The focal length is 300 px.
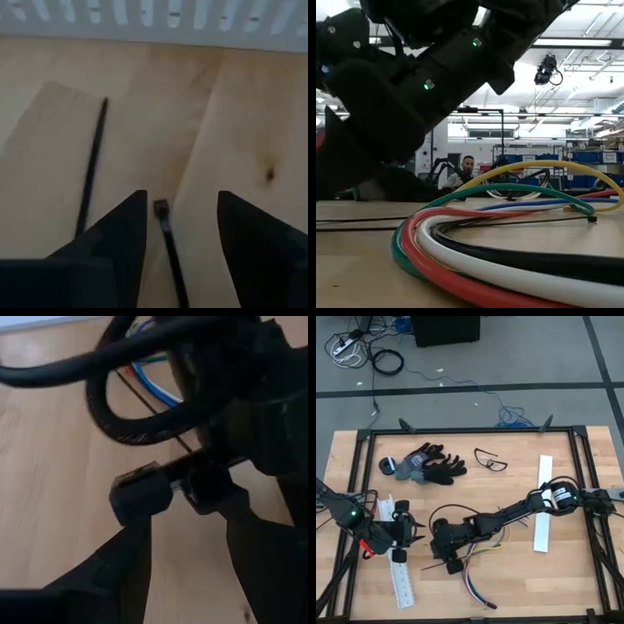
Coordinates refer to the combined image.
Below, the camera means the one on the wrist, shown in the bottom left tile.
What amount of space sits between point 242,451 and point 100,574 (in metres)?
0.101

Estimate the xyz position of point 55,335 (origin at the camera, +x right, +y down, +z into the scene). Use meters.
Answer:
(-0.150, -0.206, 0.467)

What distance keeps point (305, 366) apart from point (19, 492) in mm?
284

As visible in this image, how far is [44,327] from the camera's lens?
489mm

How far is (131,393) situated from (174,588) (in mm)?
221

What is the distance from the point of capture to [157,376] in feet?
1.166

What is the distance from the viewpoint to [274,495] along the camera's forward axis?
0.237 meters

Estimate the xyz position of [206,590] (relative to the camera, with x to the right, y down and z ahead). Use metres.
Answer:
(0.037, 0.087, 0.212)

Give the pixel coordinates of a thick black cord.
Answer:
[100,412]

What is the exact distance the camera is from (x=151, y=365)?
36.8cm

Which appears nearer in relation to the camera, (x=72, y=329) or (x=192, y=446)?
(x=192, y=446)

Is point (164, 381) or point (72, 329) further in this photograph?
point (72, 329)

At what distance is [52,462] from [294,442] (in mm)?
261

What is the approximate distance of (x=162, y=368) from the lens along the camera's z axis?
0.361 m

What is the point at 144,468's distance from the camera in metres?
0.166

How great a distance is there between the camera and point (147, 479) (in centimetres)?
15.9

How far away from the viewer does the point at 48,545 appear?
10.55 inches

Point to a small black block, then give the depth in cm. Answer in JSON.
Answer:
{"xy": [140, 493], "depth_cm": 15.7}

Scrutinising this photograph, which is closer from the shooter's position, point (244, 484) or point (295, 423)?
point (295, 423)
